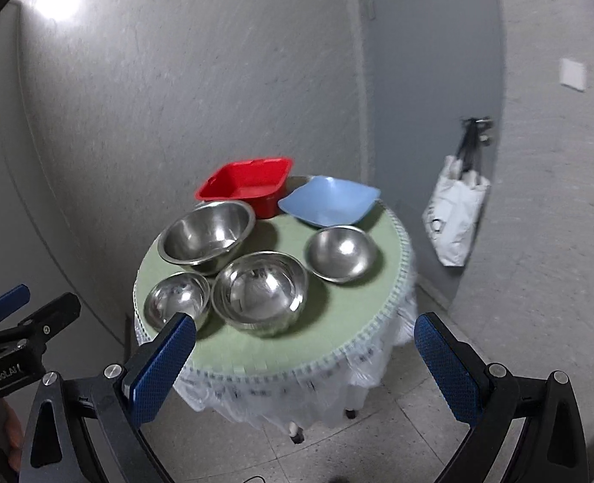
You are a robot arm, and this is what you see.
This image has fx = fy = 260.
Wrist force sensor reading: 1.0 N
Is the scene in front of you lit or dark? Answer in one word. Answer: Lit
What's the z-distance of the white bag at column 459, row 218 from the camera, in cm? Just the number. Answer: 90.0
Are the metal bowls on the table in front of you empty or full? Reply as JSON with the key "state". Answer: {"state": "empty"}
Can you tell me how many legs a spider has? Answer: A spider has eight legs.
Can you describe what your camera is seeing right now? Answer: A round table with a green and white covering holds several metal bowls, a red container and a blue dish, with a bag hanging from a door handle behind it and robot arms at the edges of the view.
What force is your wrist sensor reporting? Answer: 1.0 N
